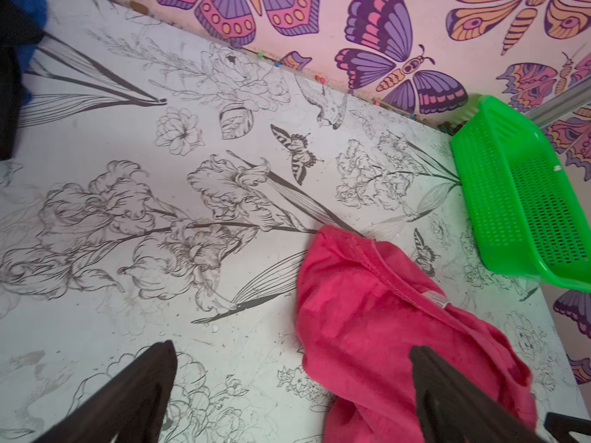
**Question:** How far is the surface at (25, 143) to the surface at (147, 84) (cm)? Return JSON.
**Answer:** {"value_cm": 13.4}

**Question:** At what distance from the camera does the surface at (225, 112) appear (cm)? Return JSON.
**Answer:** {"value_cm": 33.3}

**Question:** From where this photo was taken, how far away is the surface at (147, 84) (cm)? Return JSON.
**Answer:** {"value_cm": 29.7}

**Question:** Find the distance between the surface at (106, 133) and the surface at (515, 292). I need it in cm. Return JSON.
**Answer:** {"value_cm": 71.3}

